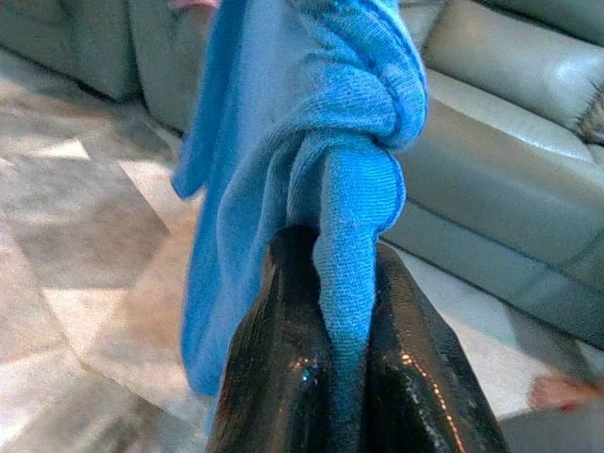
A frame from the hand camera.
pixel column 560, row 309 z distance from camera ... 102.1 centimeters
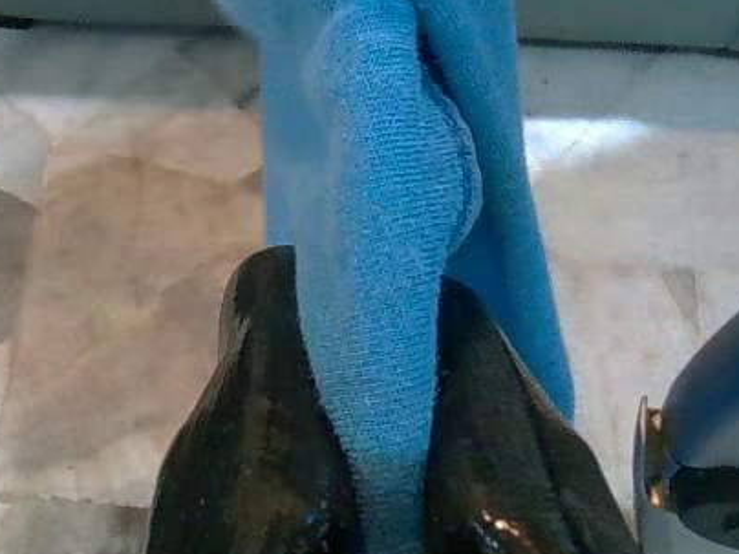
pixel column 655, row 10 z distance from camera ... 97.7 centimeters
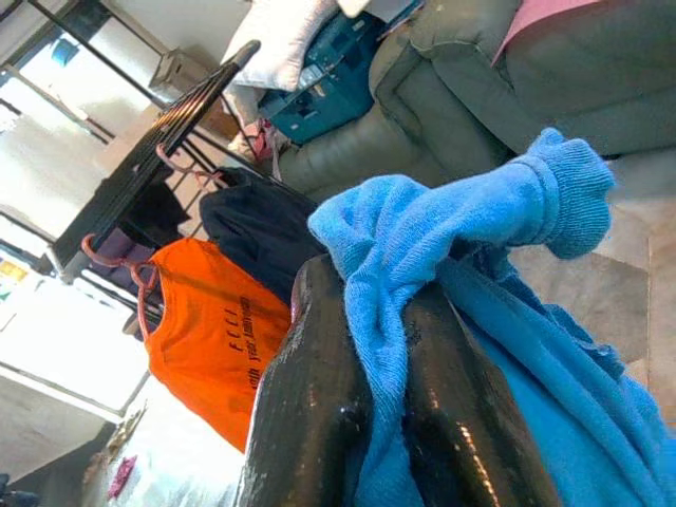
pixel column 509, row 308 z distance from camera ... 10.5 centimeters
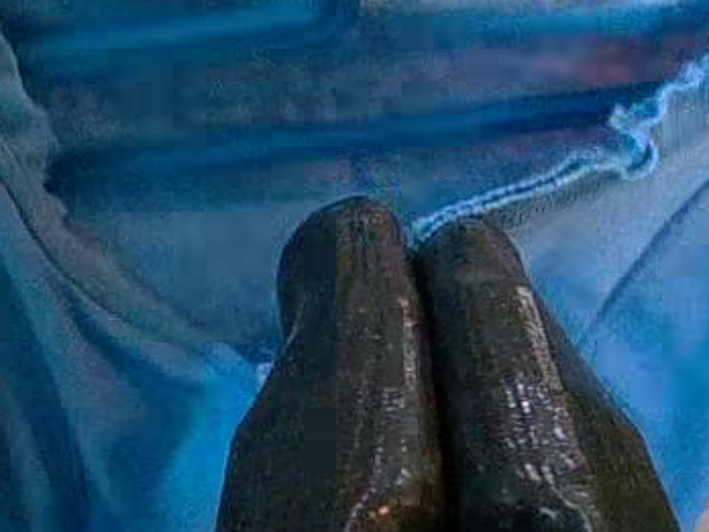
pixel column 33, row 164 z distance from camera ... 15.1 centimeters
